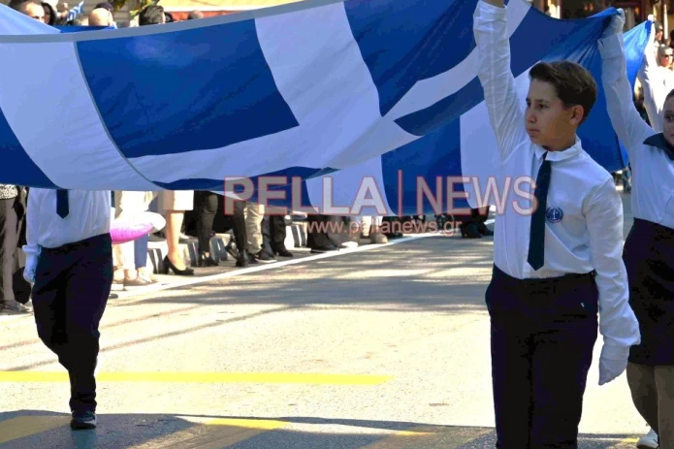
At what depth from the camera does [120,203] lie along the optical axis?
14.8 metres

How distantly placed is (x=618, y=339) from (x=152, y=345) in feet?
21.2

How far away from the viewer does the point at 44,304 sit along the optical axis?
9409 millimetres

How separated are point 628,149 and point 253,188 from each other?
5.21 ft

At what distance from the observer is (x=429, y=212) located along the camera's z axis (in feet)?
26.3

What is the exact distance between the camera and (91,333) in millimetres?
9365

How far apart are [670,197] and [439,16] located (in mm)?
1205

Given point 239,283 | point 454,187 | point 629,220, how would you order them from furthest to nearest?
point 629,220, point 239,283, point 454,187

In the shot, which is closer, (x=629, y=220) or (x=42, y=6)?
(x=42, y=6)

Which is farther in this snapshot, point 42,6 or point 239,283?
point 239,283

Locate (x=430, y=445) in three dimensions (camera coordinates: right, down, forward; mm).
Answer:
(444, 1053, 8925)

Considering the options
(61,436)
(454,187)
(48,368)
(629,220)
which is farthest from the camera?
(629,220)

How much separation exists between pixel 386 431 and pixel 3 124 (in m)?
2.54

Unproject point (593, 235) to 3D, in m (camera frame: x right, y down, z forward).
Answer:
(0.85, 0.04, 6.21)

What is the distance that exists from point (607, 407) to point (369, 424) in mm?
1298

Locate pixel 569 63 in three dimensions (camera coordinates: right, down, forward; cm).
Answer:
(77, -53, 618)

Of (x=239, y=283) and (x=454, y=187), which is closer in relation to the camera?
(x=454, y=187)

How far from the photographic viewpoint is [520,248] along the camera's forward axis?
6.22 metres

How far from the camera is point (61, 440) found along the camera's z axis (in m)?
9.25

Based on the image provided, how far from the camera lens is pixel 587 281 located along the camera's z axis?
624 cm

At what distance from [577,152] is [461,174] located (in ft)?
5.49

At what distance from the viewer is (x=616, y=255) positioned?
6.24 m

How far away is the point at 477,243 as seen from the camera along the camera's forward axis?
18783 mm
